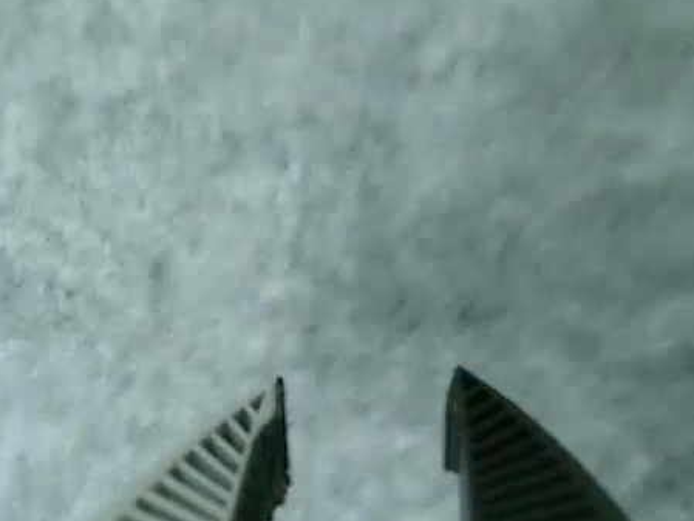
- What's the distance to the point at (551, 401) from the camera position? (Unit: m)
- 0.149 m
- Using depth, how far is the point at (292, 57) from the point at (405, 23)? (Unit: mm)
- 24 mm
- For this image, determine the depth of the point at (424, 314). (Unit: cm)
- 14.8 cm
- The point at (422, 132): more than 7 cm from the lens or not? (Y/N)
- Y
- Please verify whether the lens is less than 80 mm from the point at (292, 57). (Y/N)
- N
